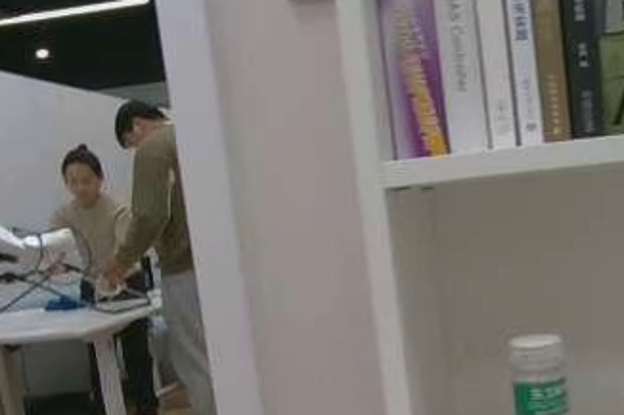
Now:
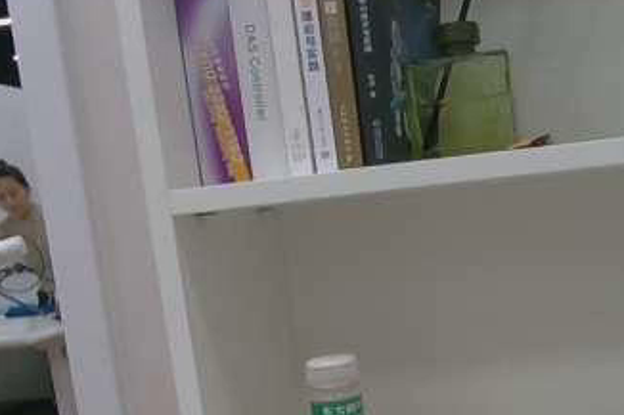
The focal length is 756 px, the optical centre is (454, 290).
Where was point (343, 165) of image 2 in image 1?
[550, 138]
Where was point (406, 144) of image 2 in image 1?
[603, 117]
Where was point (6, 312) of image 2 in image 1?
[47, 306]
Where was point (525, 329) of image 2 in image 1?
out of view
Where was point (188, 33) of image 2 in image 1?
[387, 1]
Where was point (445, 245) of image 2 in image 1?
[604, 227]
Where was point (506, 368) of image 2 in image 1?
out of view
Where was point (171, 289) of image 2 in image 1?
[380, 265]
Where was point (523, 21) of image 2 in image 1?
out of view
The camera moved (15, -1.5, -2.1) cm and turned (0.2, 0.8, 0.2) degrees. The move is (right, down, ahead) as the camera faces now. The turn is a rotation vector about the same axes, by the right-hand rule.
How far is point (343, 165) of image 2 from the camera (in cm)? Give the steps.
Same point in image 1: (550, 138)
Lens distortion: small
Corrected for the turn = (550, 138) rotated by (-0.2, -0.8, -0.2) degrees = (539, 141)
Parallax in x = 539 - 343 = 196 px
Pixels from centre = 539 - 454 = 85 px
Depth = (focal length * move right - pixels from centre * move ahead) / parallax = (756 * 15 - 85 * (-2.1)) / 196 = (11340 - (-178.5)) / 196 = 11518.5 / 196 = 58.8 cm
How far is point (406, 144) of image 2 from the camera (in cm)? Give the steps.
Same point in image 1: (603, 117)
Lens distortion: small
Corrected for the turn = (603, 117) rotated by (-0.2, -0.8, -0.2) degrees = (591, 120)
Parallax in x = 591 - 406 = 185 px
Pixels from centre = 591 - 454 = 137 px
Depth = (focal length * move right - pixels from centre * move ahead) / parallax = (756 * 15 - 137 * (-2.1)) / 185 = (11340 - (-287.7)) / 185 = 11627.7 / 185 = 62.9 cm
